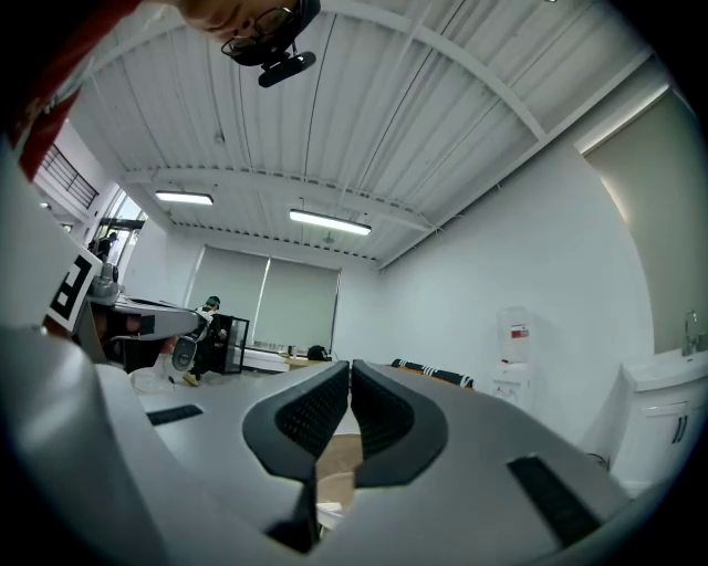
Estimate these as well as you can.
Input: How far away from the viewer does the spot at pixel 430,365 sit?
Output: Looks like 2.123 metres.
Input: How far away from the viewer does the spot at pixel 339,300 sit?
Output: Looks like 3.801 metres.
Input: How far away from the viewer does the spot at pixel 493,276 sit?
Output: Looks like 1.522 metres.
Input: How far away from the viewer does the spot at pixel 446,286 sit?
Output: Looks like 2.202 metres.
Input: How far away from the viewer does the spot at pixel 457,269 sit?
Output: Looks like 2.058 metres.
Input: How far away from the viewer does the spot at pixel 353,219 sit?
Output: Looks like 2.746 metres.
